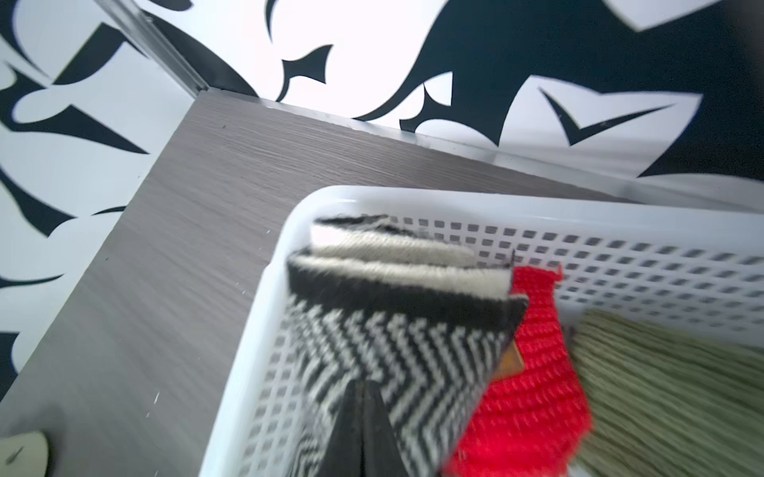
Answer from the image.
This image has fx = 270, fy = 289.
Need to know: does aligning with the white basket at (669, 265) require a leftward move of the jaws? Answer: No.
my fingertips and the fabric at (675, 390), less than 0.3 m apart? Answer: Yes.
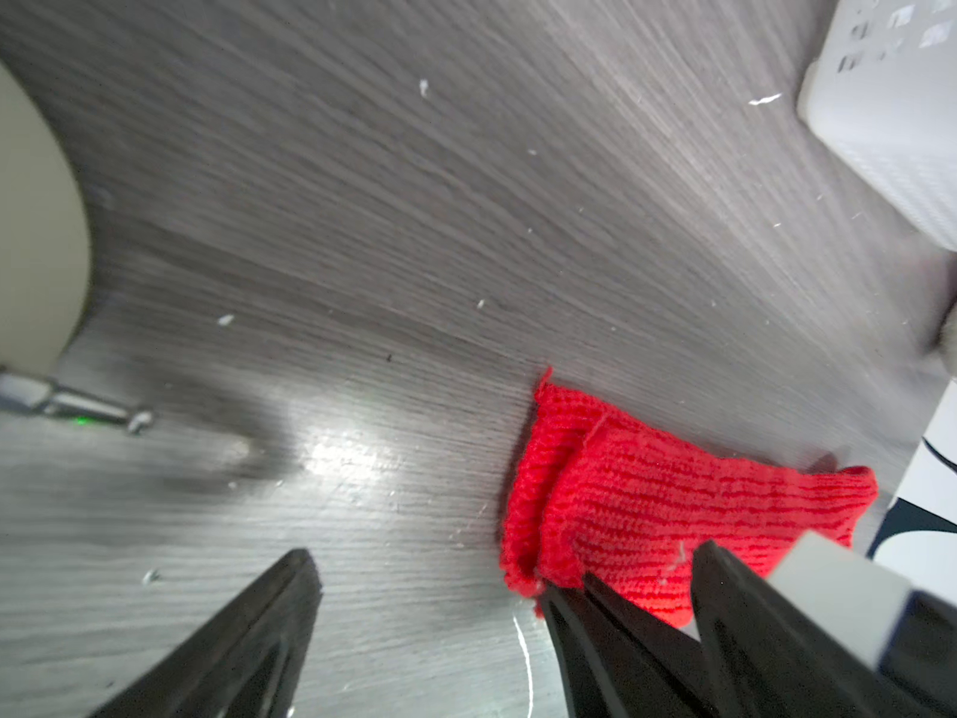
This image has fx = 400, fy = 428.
Need to know: does aligning with the red knit require a leftward move of the jaws? Answer: No.
